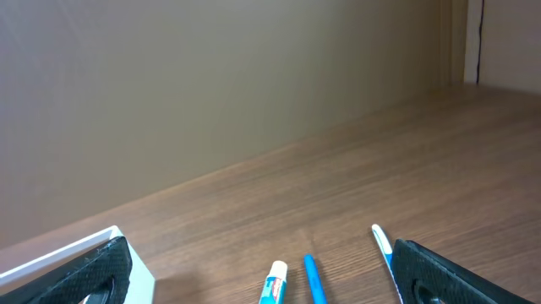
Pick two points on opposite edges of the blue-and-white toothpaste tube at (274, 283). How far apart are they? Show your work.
Actual span: about 2.2 cm
Edge pixels: (266, 281), (286, 286)
Span in the image = sqrt((286 - 266)^2 + (286 - 281)^2) = 21 px
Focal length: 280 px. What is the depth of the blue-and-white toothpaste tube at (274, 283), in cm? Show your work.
Depth = focal length * actual span / span in the image = 280 * 2.2 / 21 = 29.3 cm
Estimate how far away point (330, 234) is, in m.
0.354
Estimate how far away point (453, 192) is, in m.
0.350
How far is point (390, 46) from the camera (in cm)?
59.4
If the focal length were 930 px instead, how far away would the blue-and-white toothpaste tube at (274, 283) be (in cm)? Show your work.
Depth = focal length * actual span / span in the image = 930 * 2.2 / 21 = 97.4 cm
